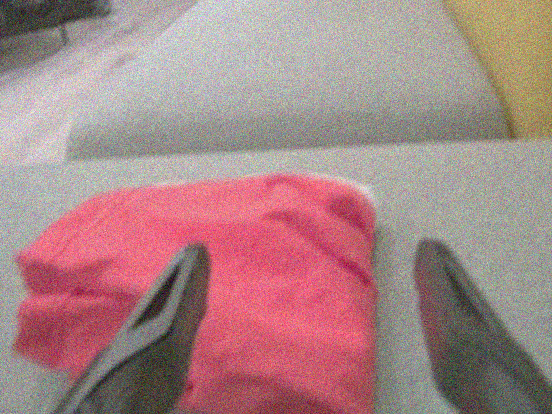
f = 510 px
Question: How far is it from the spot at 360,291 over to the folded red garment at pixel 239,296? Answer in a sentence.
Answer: They're about 55 millimetres apart.

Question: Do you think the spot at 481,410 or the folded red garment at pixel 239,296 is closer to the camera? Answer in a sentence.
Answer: That would be the spot at 481,410.

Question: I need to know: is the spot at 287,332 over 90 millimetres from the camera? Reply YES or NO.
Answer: YES

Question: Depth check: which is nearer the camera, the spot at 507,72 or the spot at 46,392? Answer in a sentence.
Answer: It looks like the spot at 46,392 is nearer.

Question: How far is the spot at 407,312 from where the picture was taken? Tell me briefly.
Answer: Approximately 247 millimetres.

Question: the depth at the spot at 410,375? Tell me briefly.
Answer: About 217 millimetres from the camera.

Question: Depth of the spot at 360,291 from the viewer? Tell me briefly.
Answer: Approximately 227 millimetres.

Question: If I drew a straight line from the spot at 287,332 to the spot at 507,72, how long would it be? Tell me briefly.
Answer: Around 565 millimetres.

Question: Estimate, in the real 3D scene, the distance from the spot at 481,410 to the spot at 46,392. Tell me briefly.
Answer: Approximately 218 millimetres.

